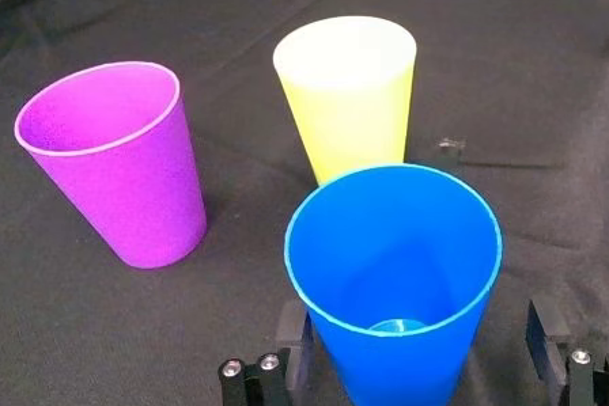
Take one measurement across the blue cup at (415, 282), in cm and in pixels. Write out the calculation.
True size ≈ 6.0 cm
Edge pixels: (318, 331), (501, 240)
Size in the image = √((501 - 318)² + (331 - 240)²) = 204 px
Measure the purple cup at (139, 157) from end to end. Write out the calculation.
True size ≈ 9.3 cm
Edge pixels: (68, 76), (204, 231)
Size in the image = √((204 - 68)² + (231 - 76)²) = 206 px
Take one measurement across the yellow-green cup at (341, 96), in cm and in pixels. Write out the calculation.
True size ≈ 5.5 cm
Edge pixels: (291, 110), (412, 77)
Size in the image = √((412 - 291)² + (110 - 77)²) = 125 px
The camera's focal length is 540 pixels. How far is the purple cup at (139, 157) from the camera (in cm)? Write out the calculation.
Depth = focal length × true size / size in the image = 540 × 9.3 / 206 = 24.4 cm
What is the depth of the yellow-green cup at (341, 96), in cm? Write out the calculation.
Depth = focal length × true size / size in the image = 540 × 5.5 / 125 = 23.8 cm
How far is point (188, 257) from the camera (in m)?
0.259
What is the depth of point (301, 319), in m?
0.163
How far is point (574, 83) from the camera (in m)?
0.356
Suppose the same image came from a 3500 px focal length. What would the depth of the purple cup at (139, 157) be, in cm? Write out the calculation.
Depth = focal length × true size / size in the image = 3500 × 9.3 / 206 = 158.0 cm
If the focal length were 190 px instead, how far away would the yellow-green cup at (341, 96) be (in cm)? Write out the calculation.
Depth = focal length × true size / size in the image = 190 × 5.5 / 125 = 8.4 cm
